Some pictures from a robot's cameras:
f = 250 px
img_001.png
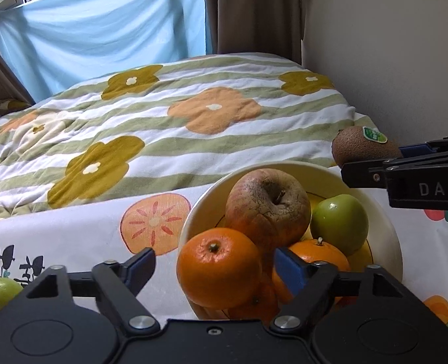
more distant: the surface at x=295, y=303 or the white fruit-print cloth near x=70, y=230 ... white fruit-print cloth near x=70, y=230
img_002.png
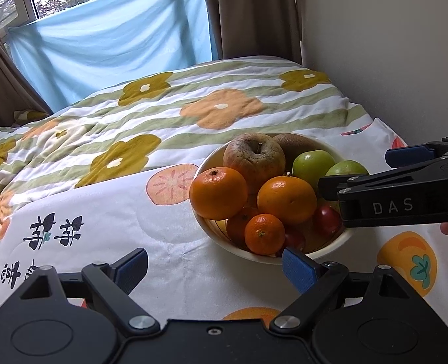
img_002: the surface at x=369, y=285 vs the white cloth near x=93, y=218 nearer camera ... surface at x=369, y=285
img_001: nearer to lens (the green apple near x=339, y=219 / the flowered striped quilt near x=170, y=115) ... green apple
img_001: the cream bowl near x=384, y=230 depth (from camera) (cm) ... 19.9
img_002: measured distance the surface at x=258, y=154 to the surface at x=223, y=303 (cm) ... 16.2
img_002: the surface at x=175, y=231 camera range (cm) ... 28.2
